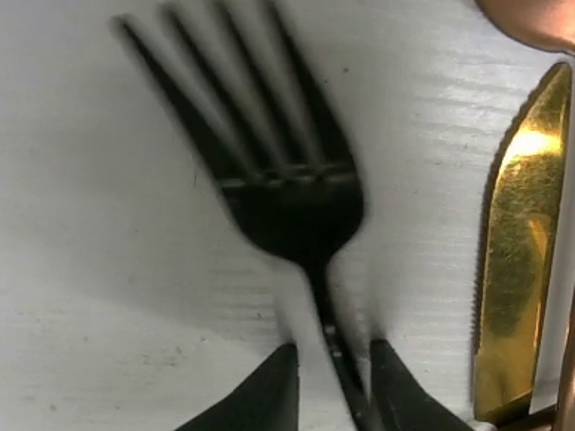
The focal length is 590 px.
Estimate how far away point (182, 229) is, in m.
0.121
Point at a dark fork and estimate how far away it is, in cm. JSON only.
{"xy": [294, 202], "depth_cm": 11.5}
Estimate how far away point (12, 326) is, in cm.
14.0
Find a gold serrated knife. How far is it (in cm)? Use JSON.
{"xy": [522, 214], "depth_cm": 11.7}
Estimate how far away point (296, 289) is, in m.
0.135
